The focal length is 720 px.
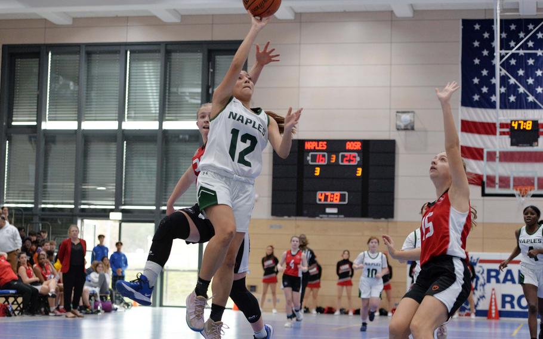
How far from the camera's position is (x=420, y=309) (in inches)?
197

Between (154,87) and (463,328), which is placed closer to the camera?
(463,328)

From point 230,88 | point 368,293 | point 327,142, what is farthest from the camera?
point 327,142

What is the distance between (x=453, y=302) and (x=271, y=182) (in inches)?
680

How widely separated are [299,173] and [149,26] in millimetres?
7541

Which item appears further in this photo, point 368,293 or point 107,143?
point 107,143

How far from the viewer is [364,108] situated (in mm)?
22312

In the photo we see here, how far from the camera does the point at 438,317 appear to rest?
16.4 feet

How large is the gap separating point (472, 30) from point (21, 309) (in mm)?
14979

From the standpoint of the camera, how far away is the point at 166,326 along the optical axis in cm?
1320

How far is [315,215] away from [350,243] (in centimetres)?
146

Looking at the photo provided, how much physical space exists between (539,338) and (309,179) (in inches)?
443

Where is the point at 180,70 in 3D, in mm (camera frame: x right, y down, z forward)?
(-3046, -3306, 24031)

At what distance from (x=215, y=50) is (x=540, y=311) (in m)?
15.4

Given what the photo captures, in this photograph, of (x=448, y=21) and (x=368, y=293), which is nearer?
(x=368, y=293)

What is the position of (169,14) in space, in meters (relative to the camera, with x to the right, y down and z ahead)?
(-3.25, -4.95, 22.95)

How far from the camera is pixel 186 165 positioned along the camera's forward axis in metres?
23.6

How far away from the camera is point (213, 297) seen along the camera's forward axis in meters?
5.91

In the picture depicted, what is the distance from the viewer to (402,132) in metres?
22.0

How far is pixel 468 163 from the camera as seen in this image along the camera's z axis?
69.3 feet

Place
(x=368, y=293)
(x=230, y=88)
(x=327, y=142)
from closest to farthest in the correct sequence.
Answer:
(x=230, y=88), (x=368, y=293), (x=327, y=142)

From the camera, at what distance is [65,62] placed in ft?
81.9

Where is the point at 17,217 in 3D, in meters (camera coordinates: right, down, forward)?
(-8.54, 1.62, 24.16)
